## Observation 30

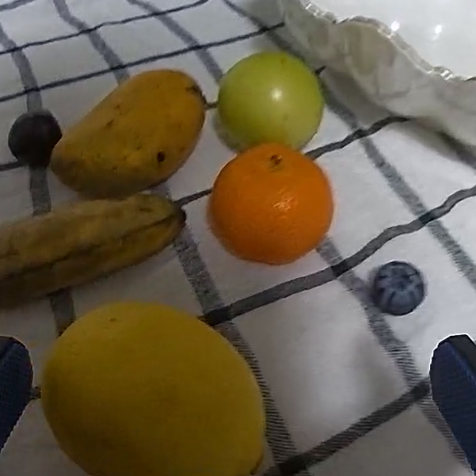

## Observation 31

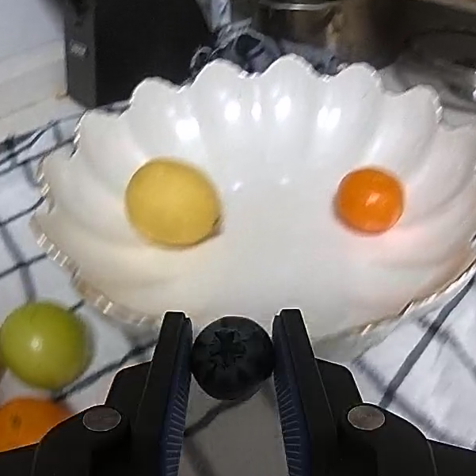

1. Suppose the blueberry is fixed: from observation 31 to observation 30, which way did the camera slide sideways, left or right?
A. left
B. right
A. left
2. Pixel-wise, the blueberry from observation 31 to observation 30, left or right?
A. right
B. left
A. right
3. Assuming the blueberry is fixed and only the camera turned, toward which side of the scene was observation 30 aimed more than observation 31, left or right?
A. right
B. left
B. left
